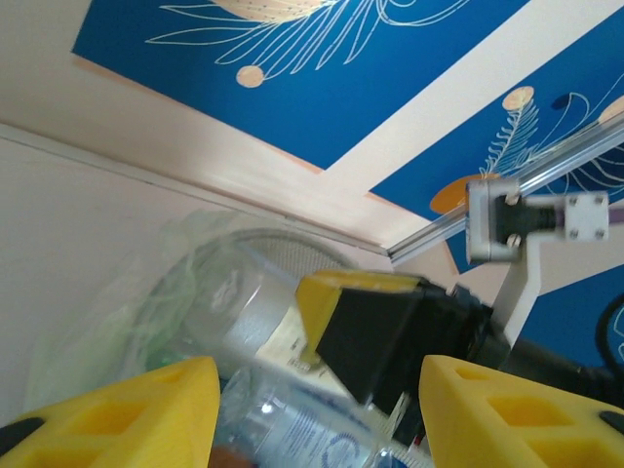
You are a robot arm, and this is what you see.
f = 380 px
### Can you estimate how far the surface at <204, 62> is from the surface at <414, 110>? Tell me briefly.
Around 33.2 cm.

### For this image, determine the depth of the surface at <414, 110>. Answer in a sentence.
Its depth is about 61.7 cm.

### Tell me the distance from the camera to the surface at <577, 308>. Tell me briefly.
72.5 cm or so.

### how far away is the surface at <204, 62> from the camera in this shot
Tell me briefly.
48.0 cm from the camera.

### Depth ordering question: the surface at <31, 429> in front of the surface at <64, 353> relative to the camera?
Yes

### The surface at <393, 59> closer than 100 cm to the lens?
Yes

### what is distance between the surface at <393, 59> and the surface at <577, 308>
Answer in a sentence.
I get 58.5 cm.

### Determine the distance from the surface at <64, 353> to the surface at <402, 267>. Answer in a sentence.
My estimate is 93.4 cm.

